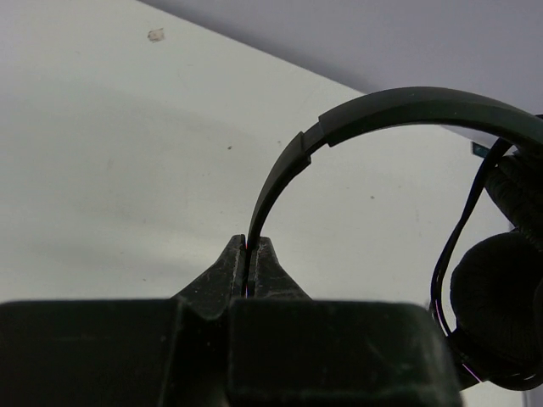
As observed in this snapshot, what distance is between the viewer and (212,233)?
0.50 m

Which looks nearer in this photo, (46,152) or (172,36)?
(46,152)

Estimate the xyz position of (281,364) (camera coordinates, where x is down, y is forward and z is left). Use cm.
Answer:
(1.5, 3.1, -0.1)

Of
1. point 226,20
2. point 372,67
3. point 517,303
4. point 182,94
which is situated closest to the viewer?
point 517,303

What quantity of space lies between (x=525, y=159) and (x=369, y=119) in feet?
0.22

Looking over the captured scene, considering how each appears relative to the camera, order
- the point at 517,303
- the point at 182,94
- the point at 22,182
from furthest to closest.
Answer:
the point at 182,94
the point at 22,182
the point at 517,303

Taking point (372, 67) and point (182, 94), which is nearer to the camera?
point (182, 94)

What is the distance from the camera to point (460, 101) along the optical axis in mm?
92

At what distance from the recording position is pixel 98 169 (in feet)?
1.52

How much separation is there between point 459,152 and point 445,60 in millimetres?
253

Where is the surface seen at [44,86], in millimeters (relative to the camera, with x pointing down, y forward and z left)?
(-168, 462, 310)

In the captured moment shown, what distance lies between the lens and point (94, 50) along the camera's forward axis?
1.636 ft

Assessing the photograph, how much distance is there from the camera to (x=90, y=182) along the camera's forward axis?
17.98 inches

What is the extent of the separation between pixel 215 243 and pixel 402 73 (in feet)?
1.54

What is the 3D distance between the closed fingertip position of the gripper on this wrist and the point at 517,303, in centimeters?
12.9

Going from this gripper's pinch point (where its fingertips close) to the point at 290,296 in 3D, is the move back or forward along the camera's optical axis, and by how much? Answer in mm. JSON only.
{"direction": "back", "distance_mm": 67}

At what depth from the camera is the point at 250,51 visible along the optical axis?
0.60 m

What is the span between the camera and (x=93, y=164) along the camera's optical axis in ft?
1.52

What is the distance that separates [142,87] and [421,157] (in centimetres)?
56.2

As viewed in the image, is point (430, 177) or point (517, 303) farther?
point (430, 177)

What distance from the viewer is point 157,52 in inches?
21.07

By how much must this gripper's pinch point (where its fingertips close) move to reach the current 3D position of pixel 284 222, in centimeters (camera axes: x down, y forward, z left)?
(0.9, 40.3, -3.8)

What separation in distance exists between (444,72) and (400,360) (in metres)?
0.71

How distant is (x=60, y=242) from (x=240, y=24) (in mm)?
452

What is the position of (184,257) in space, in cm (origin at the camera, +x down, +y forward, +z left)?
(7.3, 48.1, 11.6)

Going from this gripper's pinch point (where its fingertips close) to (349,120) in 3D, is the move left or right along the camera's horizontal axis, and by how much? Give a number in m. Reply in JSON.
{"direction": "right", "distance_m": 0.030}

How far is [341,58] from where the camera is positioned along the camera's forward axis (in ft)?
2.01
